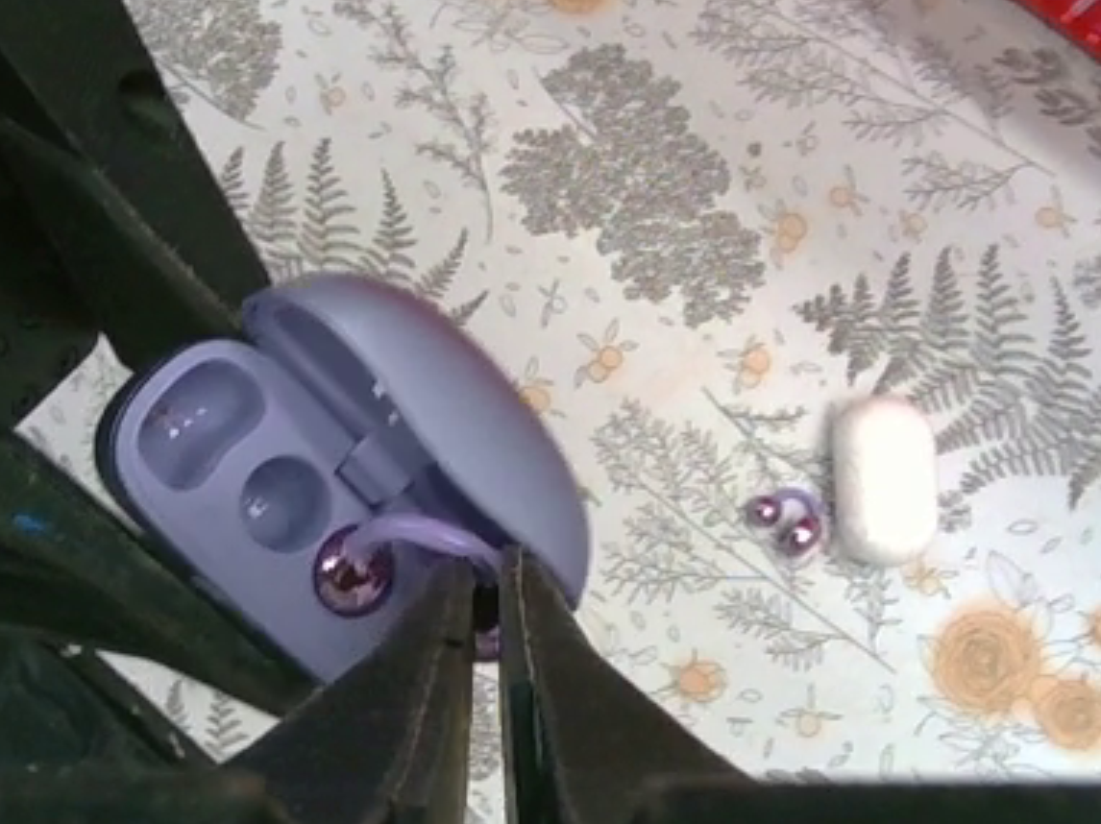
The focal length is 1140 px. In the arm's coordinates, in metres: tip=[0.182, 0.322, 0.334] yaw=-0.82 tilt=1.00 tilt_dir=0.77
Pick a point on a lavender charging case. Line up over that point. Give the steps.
Lavender charging case: pixel (358, 410)
Going straight down, the gripper lands at: (486, 584)
Gap right in the image ≈ -0.017 m
Gap up in the image ≈ 0.023 m
Image right, in the arm's axes = (cos(yaw), sin(yaw)) = (cos(-0.82), sin(-0.82)) = (0.682, -0.731)
Image up, in the arm's axes = (-sin(yaw), cos(yaw)) = (0.731, 0.682)
Move = gap right × image right + gap up × image up = -0.017 × (0.682, -0.731) + 0.023 × (0.731, 0.682) = (0.005, 0.028) m
New position = tip + move = (0.182, 0.322) + (0.005, 0.028) = (0.187, 0.350) m
Length of the move = √(0.005² + 0.028²) = 0.028 m
Lined up before the move (within 0.02 m)? 0.028 ≥ 0.02, so no
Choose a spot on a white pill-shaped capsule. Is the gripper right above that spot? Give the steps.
White pill-shaped capsule: pixel (883, 442)
Going straight down, the gripper lands at: (486, 584)
Gap right in the image ≈ 0.145 m
Gap up in the image ≈ 0.057 m
Image right, in the arm's axes = (cos(yaw), sin(yaw)) = (cos(-0.82), sin(-0.82)) = (0.682, -0.731)
Image up, in the arm's axes = (-sin(yaw), cos(yaw)) = (0.731, 0.682)
Move = gap right × image right + gap up × image up = 0.145 × (0.682, -0.731) + 0.057 × (0.731, 0.682) = (0.141, -0.067) m
New position = tip + move = (0.182, 0.322) + (0.141, -0.067) = (0.323, 0.255) m
Length of the move = √(0.141² + (-0.067)²) = 0.156 m
Lined up (within 0.02 m)? 0.156 ≥ 0.02, so no
